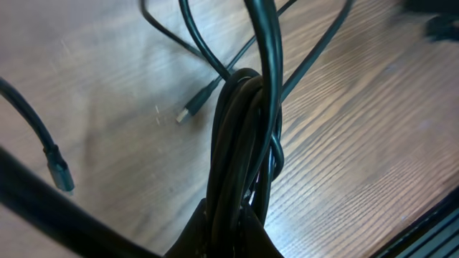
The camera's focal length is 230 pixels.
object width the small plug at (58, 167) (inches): 0.6
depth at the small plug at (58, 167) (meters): 0.198
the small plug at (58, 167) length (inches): 1.6
